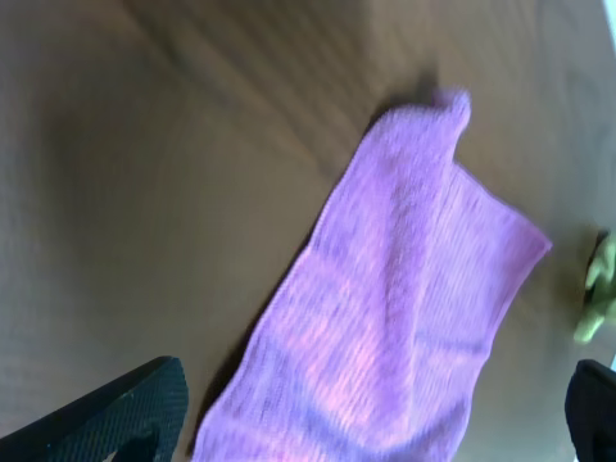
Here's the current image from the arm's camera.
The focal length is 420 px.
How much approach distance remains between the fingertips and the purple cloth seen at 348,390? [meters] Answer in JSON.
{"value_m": 0.146}
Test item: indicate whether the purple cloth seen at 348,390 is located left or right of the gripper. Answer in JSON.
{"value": "left"}
